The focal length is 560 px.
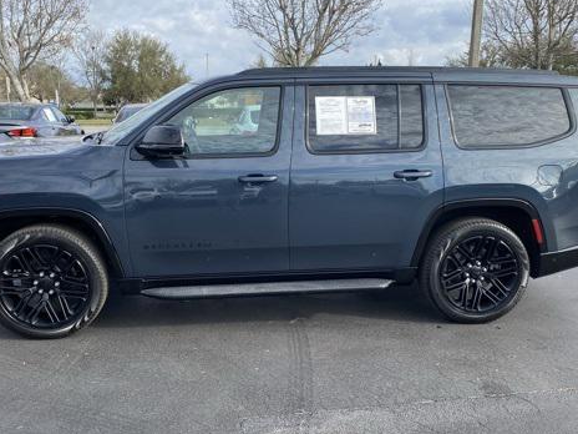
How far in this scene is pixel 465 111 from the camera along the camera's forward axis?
426 centimetres

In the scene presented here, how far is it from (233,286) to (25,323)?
1493 millimetres

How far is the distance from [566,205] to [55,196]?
3.74 metres

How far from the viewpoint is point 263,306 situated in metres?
4.69

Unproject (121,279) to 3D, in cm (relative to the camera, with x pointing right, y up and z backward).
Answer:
(-120, -45, -395)

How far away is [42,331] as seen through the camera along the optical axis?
155 inches

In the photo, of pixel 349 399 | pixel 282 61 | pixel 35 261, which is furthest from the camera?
pixel 282 61

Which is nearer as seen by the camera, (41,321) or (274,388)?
(274,388)

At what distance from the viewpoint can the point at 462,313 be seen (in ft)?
14.2

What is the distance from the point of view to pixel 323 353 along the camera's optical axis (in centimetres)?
382

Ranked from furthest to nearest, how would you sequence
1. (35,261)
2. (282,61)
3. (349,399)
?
(282,61) > (35,261) > (349,399)

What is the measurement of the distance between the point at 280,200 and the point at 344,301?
1.39 meters

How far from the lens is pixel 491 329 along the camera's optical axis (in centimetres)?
429

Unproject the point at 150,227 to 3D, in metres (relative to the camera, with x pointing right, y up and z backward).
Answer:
(-0.96, -0.07, -3.83)

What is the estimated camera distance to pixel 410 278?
170 inches

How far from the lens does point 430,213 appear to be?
13.6 ft

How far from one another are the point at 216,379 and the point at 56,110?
38.8 ft

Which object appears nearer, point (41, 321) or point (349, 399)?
point (349, 399)

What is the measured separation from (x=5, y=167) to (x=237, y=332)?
1.98 m

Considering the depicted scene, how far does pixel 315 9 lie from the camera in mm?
18252

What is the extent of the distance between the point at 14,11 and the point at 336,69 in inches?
787

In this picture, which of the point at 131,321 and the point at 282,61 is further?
the point at 282,61

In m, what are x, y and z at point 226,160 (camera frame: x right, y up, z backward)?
(-0.44, 0.40, -3.88)
